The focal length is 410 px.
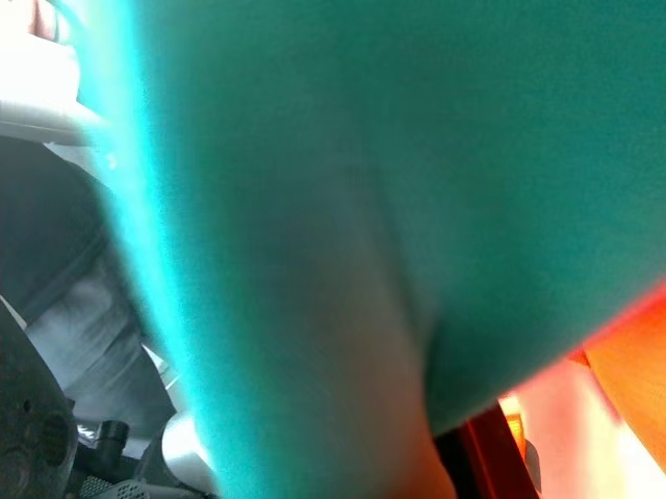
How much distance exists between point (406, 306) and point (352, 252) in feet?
0.040

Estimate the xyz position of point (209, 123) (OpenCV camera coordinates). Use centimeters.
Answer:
(-1.6, -1.7, 5.6)

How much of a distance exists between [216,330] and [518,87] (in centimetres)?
5.6

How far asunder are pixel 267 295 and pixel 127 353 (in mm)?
670

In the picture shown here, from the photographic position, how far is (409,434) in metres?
0.063

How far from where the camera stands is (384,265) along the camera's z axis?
0.062m

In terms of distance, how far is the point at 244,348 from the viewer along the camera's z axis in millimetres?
58

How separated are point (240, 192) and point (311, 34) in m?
0.023

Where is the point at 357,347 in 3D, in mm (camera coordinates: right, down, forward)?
(4, 15, 61)

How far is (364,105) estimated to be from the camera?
57 millimetres

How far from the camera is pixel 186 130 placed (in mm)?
55

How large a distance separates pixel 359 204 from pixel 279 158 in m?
0.013

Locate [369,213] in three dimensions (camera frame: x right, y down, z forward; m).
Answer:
(0.006, -0.005, 0.060)

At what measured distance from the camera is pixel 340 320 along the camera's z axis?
0.060m

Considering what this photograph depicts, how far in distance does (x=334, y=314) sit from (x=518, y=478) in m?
0.046

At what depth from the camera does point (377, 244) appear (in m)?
0.061

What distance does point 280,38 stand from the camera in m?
0.054

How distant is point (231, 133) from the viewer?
56 millimetres
